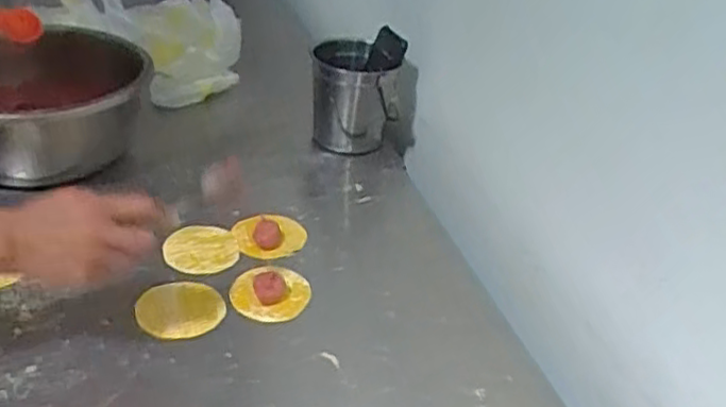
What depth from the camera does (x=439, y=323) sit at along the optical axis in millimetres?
706

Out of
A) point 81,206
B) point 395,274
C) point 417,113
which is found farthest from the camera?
point 417,113

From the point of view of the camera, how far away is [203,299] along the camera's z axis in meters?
0.70

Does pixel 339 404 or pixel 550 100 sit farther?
pixel 550 100

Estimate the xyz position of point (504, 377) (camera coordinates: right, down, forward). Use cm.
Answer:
(13.2, 16.3, 65.3)

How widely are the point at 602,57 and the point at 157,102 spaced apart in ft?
2.12

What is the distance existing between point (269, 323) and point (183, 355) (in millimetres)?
91

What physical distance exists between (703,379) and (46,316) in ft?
1.99

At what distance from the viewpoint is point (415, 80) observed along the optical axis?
96.3 cm

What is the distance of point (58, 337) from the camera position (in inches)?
25.99

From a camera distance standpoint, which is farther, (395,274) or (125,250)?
(395,274)

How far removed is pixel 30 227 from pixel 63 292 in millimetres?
128

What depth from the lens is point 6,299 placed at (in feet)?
2.29

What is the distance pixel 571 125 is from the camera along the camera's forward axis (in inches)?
29.39

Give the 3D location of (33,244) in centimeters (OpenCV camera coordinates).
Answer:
(-27.6, 3.5, 58.8)

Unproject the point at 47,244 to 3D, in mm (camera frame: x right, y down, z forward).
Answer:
(-264, 35, 589)

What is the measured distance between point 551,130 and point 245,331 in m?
0.39

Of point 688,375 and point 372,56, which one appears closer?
point 688,375

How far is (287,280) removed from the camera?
742 millimetres

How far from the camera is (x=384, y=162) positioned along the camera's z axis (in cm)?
95.6

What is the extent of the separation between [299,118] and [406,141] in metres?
0.16

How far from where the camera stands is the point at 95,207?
0.58 m

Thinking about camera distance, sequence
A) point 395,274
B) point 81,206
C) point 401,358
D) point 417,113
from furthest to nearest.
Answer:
point 417,113 → point 395,274 → point 401,358 → point 81,206
